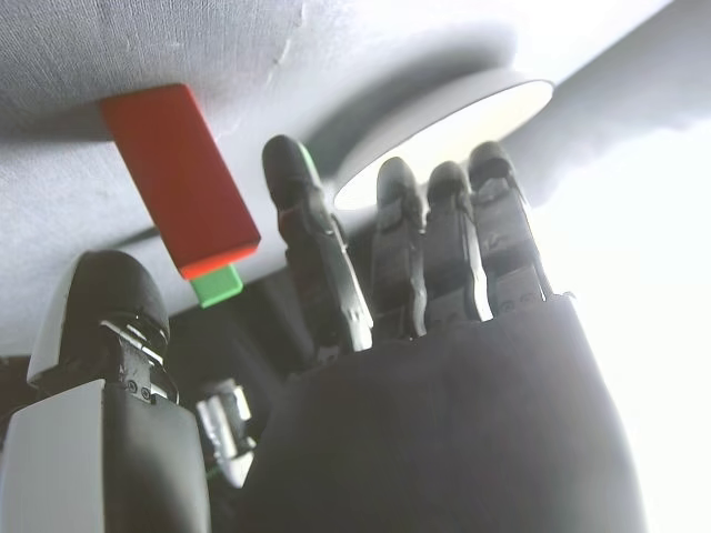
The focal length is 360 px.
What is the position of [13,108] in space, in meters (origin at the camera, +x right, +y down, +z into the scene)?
(-0.104, -0.050, 0.100)

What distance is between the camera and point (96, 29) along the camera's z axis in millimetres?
91

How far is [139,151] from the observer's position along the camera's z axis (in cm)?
11.6

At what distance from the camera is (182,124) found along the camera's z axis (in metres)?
0.122

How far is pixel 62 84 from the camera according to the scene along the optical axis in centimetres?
10.1

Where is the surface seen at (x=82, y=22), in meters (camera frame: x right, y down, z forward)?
(-0.073, -0.064, 0.087)

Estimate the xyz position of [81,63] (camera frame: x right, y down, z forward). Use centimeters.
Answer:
(-8.2, -6.1, 9.8)

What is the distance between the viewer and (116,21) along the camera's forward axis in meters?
0.091

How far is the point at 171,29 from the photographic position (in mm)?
103

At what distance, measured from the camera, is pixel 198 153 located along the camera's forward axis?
12.2cm

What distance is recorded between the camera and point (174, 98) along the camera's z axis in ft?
0.403

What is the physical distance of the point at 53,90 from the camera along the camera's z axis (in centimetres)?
10.2
